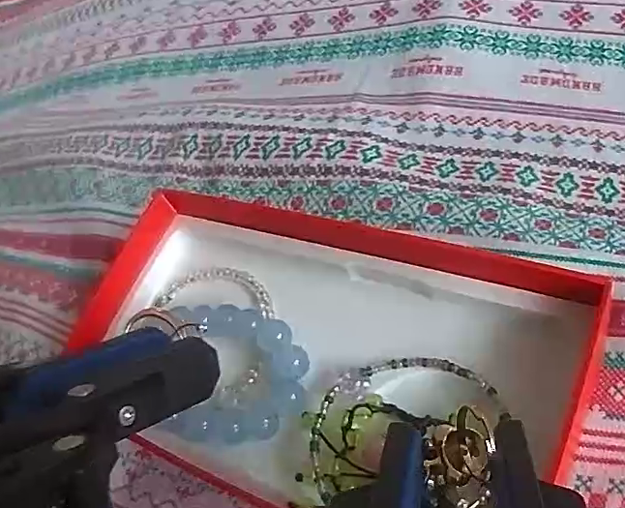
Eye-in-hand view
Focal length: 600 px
Which has the lower depth value, the spot at [341, 197] or the spot at [45, 374]?
The spot at [45, 374]

Where along the depth axis is the spot at [372, 36], counting from the camera?
Approximately 34.0 cm

How much distance separates the camera from the spot at [192, 389]?
Approximately 16.7 cm

